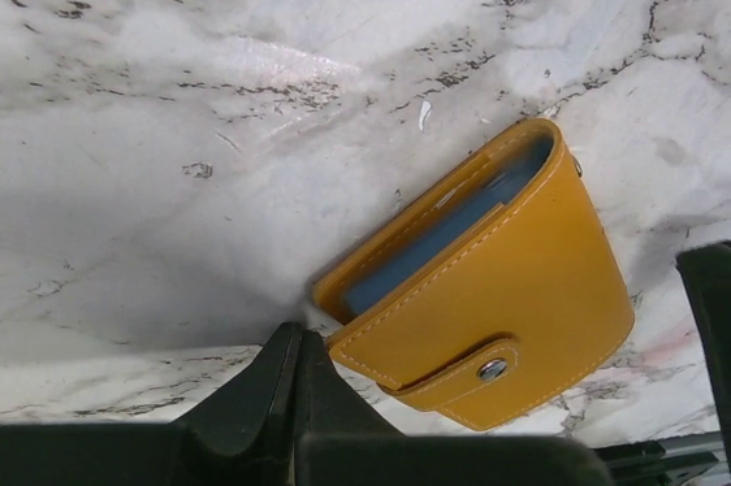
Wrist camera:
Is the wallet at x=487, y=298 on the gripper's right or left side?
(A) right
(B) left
A
